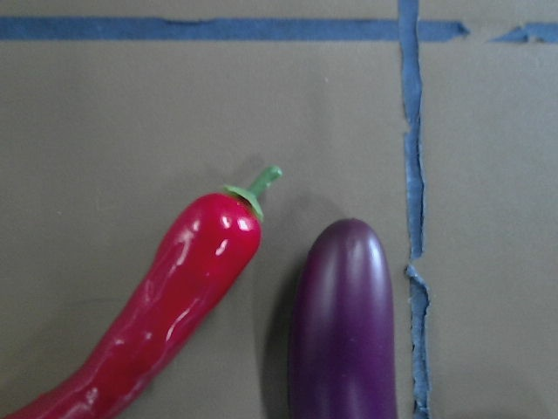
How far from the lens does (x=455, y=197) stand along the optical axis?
0.189m

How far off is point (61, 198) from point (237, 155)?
0.246 ft

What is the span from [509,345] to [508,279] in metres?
0.031

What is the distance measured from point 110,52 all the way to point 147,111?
29 millimetres

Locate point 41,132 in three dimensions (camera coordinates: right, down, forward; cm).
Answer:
(-9.8, -3.3, 16.7)

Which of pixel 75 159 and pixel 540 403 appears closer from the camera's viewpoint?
pixel 75 159

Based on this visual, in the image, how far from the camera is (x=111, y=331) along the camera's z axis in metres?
0.152

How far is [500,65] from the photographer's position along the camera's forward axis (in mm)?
191

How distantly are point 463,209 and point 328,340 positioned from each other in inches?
3.58

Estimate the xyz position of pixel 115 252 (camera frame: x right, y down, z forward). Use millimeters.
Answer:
(-69, 17, 171)

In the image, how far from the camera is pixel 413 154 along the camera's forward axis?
186 mm

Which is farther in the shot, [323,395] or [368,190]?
[368,190]

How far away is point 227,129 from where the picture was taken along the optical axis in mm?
176

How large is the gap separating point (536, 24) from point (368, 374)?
18.0cm

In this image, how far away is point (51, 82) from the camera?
0.549 feet

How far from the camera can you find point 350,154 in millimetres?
183

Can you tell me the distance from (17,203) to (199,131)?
80mm

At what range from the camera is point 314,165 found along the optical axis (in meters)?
0.181

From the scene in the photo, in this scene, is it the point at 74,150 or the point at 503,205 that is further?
the point at 503,205

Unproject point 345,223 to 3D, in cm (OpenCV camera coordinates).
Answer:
(2.7, 0.5, 16.5)

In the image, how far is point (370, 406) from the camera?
156 mm
